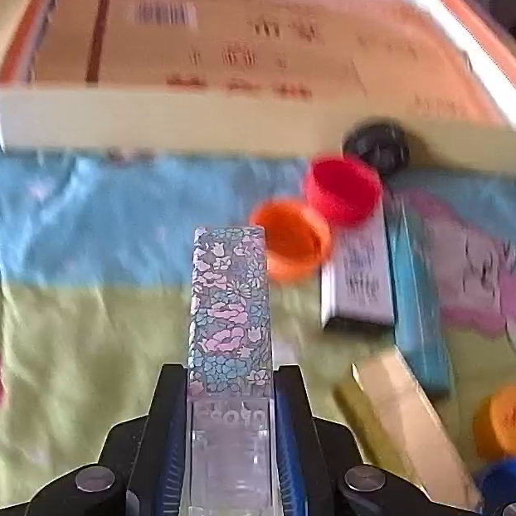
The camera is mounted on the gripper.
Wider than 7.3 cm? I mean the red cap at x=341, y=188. No.
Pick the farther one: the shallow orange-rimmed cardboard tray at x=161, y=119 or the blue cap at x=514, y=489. Ranking the shallow orange-rimmed cardboard tray at x=161, y=119 and the blue cap at x=514, y=489 by depth, the farther comes out as the shallow orange-rimmed cardboard tray.
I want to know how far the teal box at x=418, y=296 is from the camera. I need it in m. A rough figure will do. From the lens, the teal box at x=418, y=296 is about 0.18 m away.
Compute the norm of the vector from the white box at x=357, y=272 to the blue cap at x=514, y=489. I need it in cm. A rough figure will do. As the crow flies, the white box at x=357, y=272 to the blue cap at x=514, y=489 is 10 cm.
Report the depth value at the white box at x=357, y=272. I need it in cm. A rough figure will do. The white box at x=357, y=272 is at a depth of 18 cm.
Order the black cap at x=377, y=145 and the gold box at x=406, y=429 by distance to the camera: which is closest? Of the two, the black cap at x=377, y=145 and the gold box at x=406, y=429, the one nearest the camera is the gold box.
